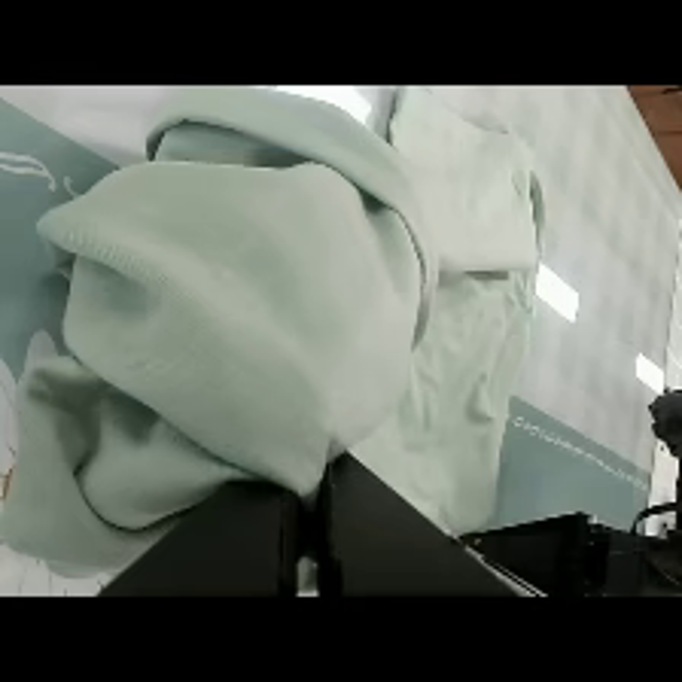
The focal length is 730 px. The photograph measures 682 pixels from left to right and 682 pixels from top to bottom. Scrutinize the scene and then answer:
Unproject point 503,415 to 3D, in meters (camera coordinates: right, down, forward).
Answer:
(0.143, 0.048, 0.561)

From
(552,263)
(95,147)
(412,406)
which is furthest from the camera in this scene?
(552,263)

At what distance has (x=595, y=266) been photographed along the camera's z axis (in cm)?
72.7

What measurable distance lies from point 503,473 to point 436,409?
4.77 inches

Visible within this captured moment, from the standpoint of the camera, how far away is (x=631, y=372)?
0.83 m

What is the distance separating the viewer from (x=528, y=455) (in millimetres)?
616

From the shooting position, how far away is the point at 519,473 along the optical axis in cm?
60.2

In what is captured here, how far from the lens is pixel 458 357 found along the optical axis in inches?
20.16

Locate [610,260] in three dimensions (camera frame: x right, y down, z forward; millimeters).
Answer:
(305, -96, 763)

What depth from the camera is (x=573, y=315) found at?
686 mm

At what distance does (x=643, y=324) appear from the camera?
2.809 feet

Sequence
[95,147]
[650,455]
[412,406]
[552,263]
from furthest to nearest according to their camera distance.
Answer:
[650,455] > [552,263] > [412,406] > [95,147]

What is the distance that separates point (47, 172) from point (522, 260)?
370 mm

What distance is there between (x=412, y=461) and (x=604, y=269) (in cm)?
38.8

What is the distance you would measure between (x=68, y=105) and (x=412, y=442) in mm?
296

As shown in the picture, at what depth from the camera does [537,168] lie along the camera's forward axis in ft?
2.00

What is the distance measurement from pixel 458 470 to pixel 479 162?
21.9 cm

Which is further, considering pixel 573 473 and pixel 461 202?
pixel 573 473

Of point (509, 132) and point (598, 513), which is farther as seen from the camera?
point (598, 513)

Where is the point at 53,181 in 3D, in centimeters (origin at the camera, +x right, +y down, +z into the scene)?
(-10.0, -6.5, 27.7)

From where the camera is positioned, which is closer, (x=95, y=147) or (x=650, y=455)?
(x=95, y=147)

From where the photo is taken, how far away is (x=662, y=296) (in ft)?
3.00

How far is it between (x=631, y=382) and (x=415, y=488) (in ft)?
1.50
